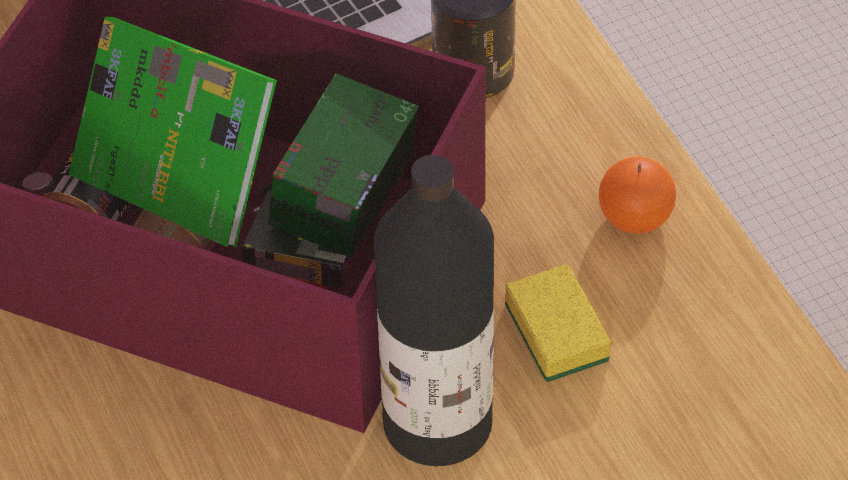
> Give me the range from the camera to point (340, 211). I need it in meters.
1.94
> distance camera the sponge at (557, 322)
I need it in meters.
2.01
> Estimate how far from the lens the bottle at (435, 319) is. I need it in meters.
1.81
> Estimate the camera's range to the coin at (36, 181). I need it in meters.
2.07
